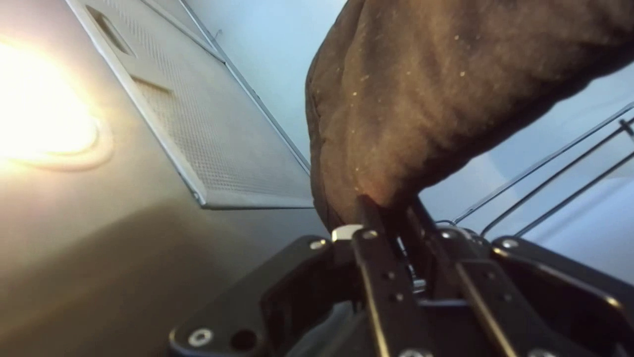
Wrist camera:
> Taking the surface at (249, 214) as the reference, how far behind it is the surface at (279, 78) in depth?
About 31.5 cm.
> Would you say the surface at (173, 86) sits under 10 cm away from the camera? True or false?
False.
> How far away does the surface at (506, 292) sit from the point where this was shot?
About 9.0 cm.
> Which lies at a shorter distance from the camera: the surface at (305, 27) or the surface at (529, 177)?
The surface at (529, 177).
> Please report the distance between the lens and the surface at (104, 214).
About 11.7 cm.
